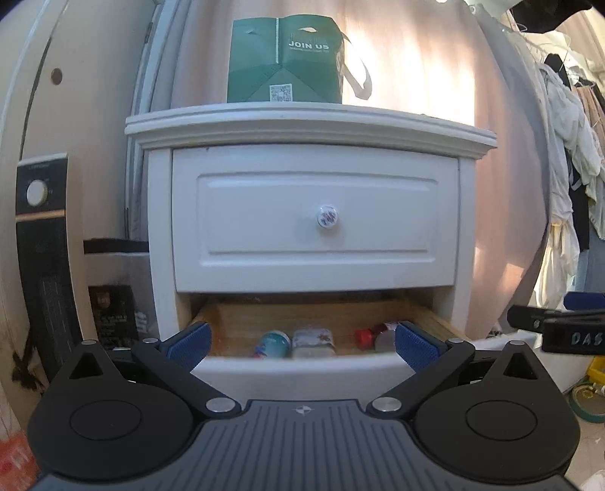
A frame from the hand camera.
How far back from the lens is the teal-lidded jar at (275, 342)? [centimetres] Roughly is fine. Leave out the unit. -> 40
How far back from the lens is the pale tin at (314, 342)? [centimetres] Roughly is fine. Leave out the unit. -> 41
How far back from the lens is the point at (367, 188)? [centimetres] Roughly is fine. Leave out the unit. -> 36
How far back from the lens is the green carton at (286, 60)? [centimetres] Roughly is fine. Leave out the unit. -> 35
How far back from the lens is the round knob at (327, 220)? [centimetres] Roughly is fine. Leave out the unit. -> 34
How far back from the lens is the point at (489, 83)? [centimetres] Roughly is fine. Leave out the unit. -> 75
